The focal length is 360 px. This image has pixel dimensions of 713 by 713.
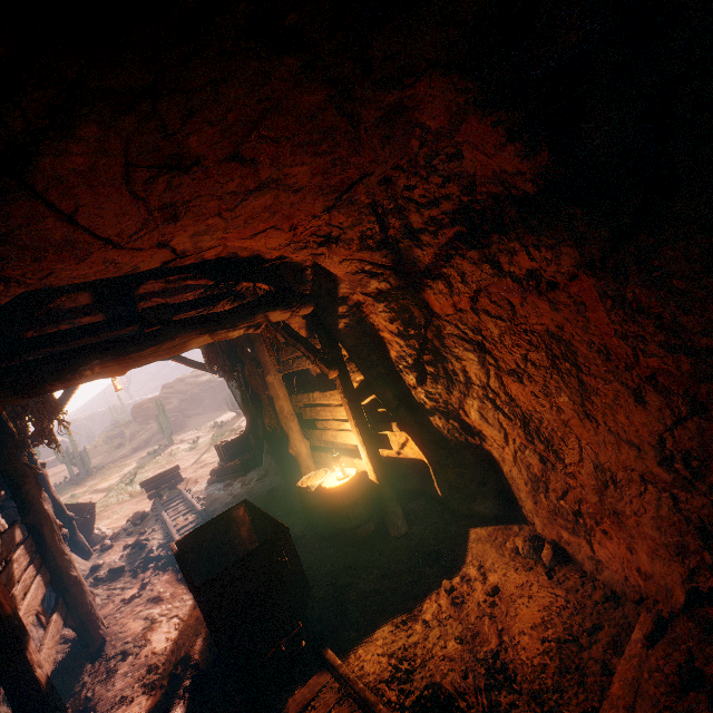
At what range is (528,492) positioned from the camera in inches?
168

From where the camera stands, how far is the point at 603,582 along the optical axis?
3561 mm

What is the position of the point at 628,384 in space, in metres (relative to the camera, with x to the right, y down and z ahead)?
(2.15, 0.22, 2.81)

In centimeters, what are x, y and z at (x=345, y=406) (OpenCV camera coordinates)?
(-16, 75, 542)

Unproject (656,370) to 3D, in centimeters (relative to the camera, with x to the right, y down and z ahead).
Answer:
(220, 10, 261)

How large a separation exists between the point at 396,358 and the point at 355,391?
1342 millimetres

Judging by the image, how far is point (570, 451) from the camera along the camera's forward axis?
3.58 m

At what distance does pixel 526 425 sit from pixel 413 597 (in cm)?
239

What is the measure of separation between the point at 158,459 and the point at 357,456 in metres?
17.8

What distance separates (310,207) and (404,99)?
121 cm

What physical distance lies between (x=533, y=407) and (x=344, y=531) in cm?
343

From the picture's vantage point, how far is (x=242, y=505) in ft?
16.2

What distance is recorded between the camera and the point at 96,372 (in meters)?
3.51

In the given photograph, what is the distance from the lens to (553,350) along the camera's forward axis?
3.22 m

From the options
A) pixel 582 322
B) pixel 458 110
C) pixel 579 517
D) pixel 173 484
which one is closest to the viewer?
pixel 458 110

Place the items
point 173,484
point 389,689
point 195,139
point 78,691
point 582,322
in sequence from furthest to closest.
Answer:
1. point 173,484
2. point 78,691
3. point 389,689
4. point 582,322
5. point 195,139

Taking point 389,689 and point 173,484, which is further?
point 173,484

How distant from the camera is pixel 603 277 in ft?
8.69

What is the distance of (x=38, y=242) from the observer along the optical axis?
222 centimetres

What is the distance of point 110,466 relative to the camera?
2552cm

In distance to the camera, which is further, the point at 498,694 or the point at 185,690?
the point at 185,690

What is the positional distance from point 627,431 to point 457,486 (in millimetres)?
2761

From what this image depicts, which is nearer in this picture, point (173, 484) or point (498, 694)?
point (498, 694)
